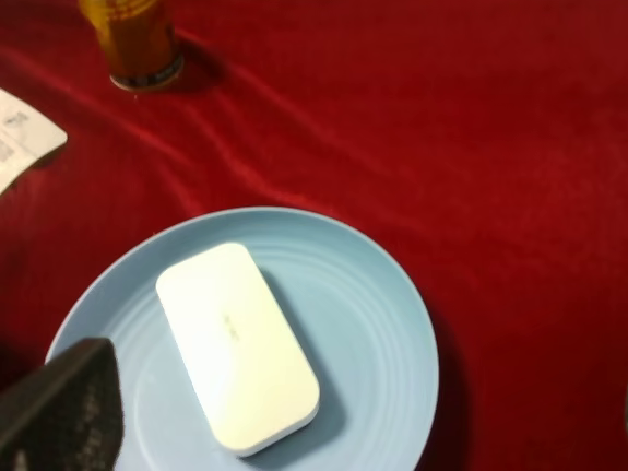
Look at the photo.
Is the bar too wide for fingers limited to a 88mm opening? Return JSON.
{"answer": false}
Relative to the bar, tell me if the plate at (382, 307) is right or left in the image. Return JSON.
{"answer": "right"}
